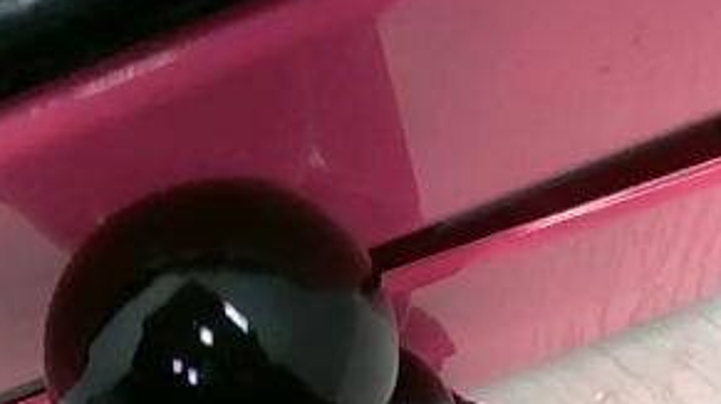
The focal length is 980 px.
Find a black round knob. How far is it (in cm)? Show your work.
Position in the image: (221, 355)
Endpoints: (45, 354), (397, 354)
Span in pixels = 397 - 45 = 352 px
Actual span ≈ 3.2 cm
Distance = focal length · actual span / span in pixels = 980 · 3.2 / 352 = 8.9 cm
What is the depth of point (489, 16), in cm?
7.6
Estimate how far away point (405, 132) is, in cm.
9.0
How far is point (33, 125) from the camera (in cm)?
7.2
